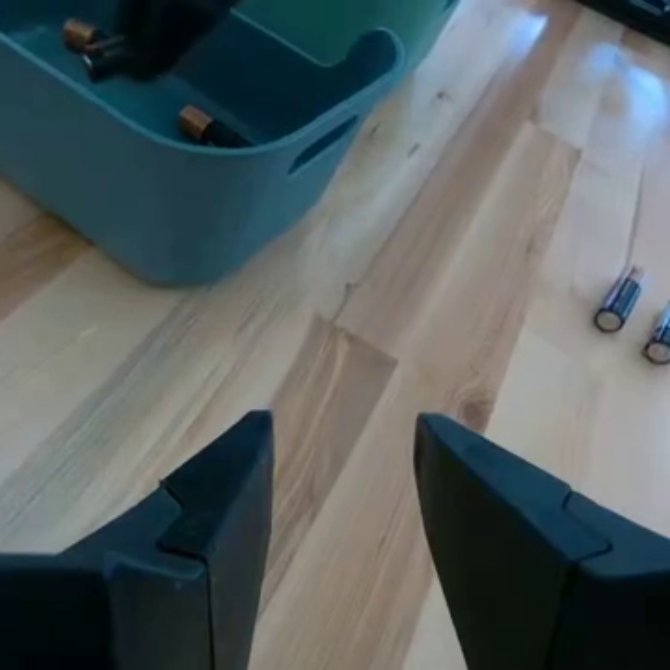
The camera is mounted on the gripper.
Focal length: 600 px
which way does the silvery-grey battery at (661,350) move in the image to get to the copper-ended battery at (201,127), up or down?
up
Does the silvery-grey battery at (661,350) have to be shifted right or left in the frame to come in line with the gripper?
left
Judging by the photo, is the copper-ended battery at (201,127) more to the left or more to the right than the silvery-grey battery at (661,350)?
left
